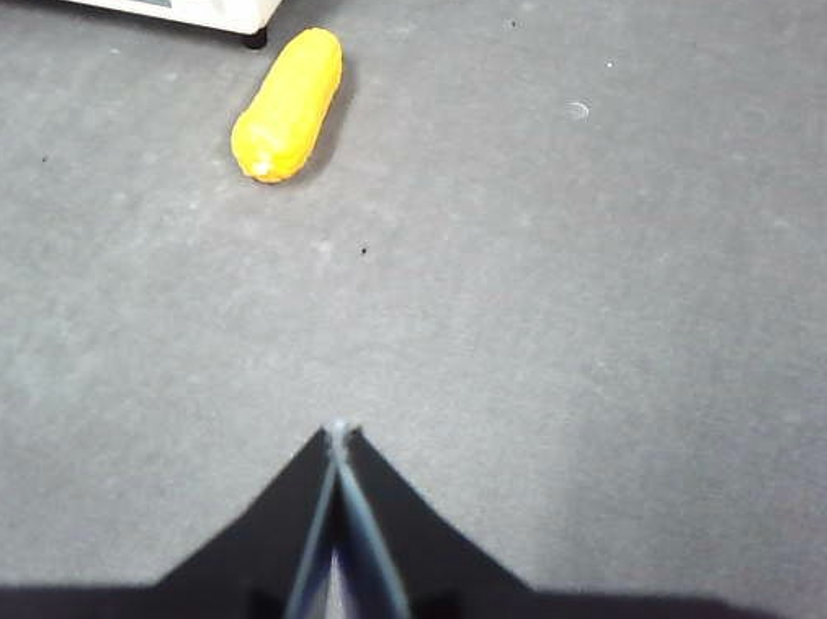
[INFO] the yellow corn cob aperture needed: 0.04 m
